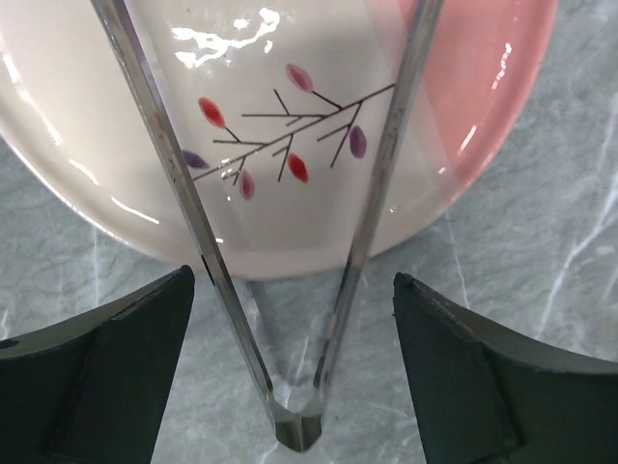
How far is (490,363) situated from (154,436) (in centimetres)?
10.0

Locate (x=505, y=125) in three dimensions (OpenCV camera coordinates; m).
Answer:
(0.078, -0.043, 0.149)

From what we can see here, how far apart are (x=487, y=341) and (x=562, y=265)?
14.4 cm

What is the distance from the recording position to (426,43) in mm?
140

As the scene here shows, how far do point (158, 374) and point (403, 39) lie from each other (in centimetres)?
14.4

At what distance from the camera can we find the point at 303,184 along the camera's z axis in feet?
0.522

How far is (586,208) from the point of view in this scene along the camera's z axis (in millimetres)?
180

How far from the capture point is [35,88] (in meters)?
0.137

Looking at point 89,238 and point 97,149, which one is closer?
point 97,149

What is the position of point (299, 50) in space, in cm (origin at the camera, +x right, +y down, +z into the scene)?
(-0.3, -6.8, 13.9)

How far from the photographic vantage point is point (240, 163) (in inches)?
6.08

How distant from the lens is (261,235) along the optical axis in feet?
0.546

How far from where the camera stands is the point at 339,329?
0.653 feet

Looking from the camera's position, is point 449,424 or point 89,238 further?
point 89,238

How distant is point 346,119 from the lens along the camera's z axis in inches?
5.90

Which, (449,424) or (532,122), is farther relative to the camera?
(532,122)

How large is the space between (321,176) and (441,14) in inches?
2.91

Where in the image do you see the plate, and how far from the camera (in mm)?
(483, 116), 150 mm
